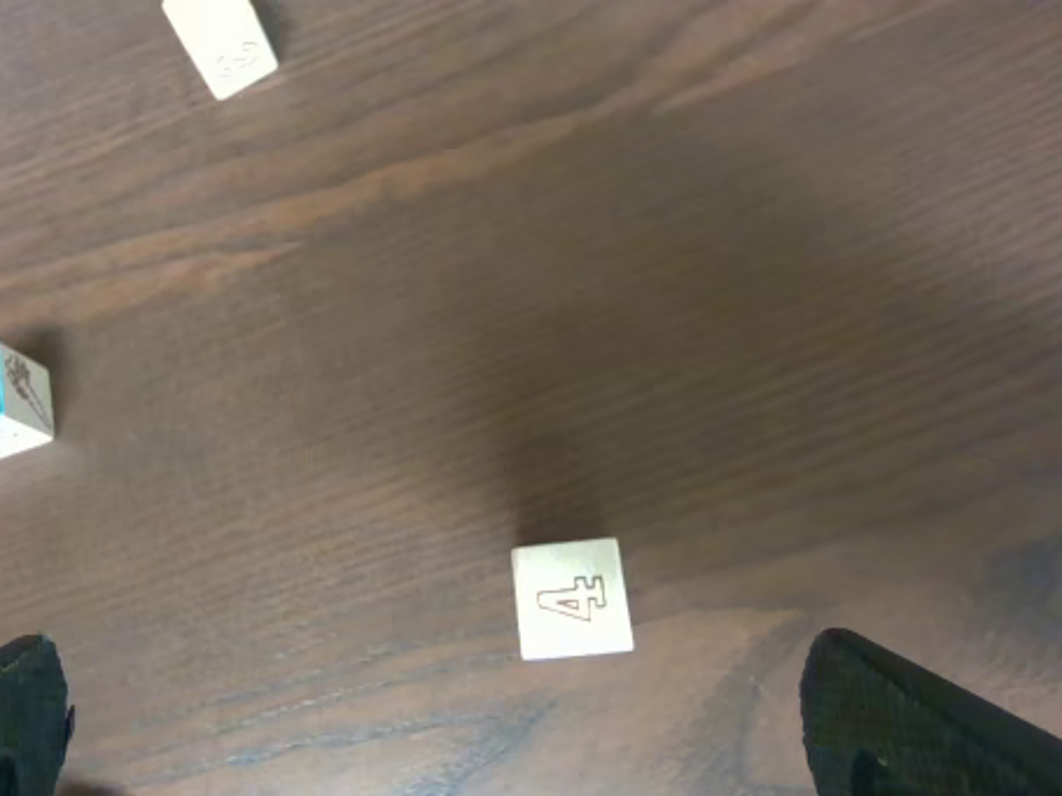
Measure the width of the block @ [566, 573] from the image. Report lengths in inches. 1.2 inches
